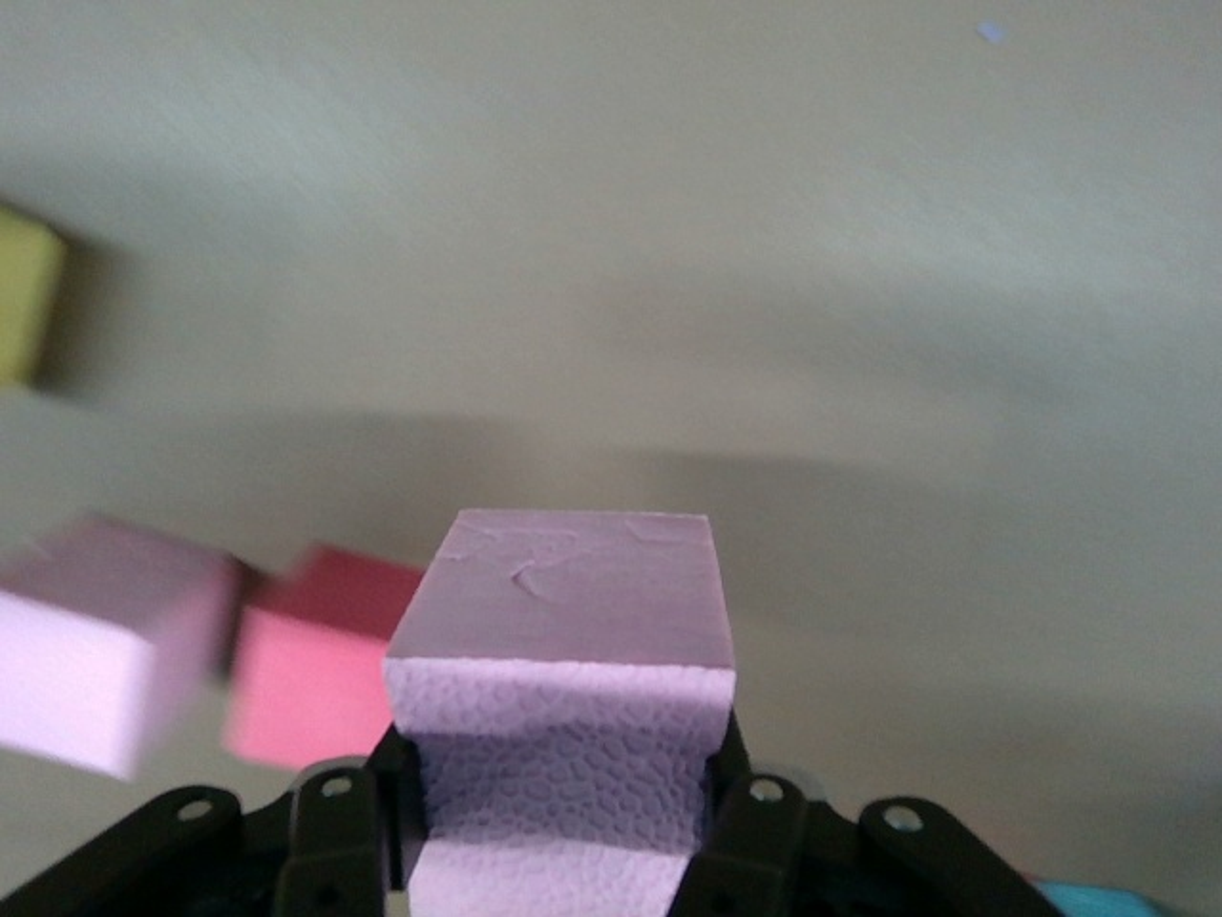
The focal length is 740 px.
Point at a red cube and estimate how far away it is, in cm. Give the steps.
Pixel: (314, 660)
Endpoints: (292, 767), (342, 551)
Size in pixels = √((342 − 292)² + (767 − 551)²) = 222 px
Physical size ≈ 8.0 cm
Depth = focal length × physical size / size in pixels = 740 × 8.0 / 222 = 26.7 cm
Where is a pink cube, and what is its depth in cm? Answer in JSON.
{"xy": [566, 679], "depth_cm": 12.7}
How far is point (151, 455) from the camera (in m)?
0.29
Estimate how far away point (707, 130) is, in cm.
26.1
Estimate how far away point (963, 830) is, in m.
0.10
